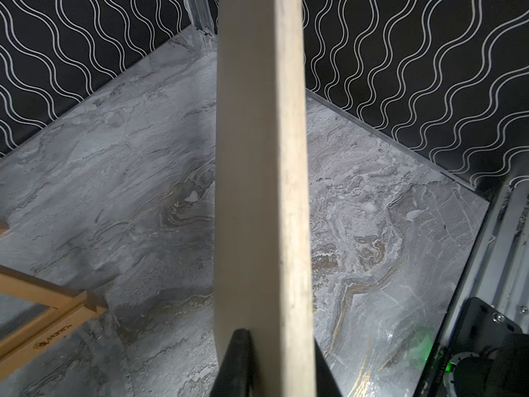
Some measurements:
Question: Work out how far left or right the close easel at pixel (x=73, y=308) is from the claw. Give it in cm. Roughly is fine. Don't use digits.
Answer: Left twenty-four centimetres.

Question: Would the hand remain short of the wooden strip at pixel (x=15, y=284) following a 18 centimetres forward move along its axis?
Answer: No.

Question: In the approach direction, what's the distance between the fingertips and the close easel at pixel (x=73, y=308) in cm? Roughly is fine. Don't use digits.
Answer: Fourteen centimetres.

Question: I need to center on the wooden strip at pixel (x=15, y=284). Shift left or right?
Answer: Left.

